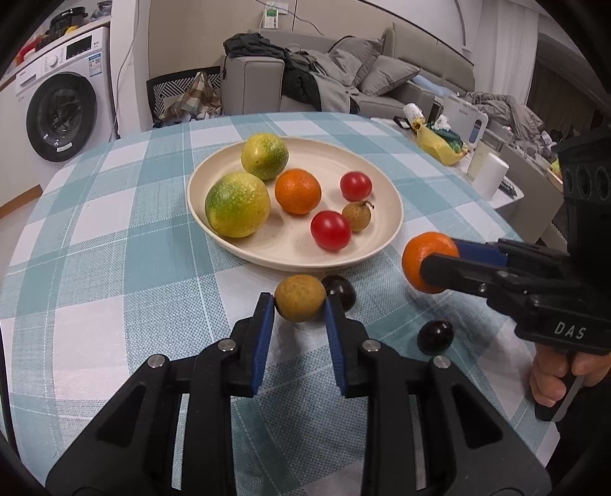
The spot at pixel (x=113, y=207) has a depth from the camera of 18.6 cm.
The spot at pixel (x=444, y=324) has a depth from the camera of 13.0 cm.
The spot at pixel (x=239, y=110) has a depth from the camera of 94.0 cm.
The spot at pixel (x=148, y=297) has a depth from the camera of 13.5 cm.
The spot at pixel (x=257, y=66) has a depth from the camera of 75.1 cm.
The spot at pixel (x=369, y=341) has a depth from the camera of 8.2 cm.
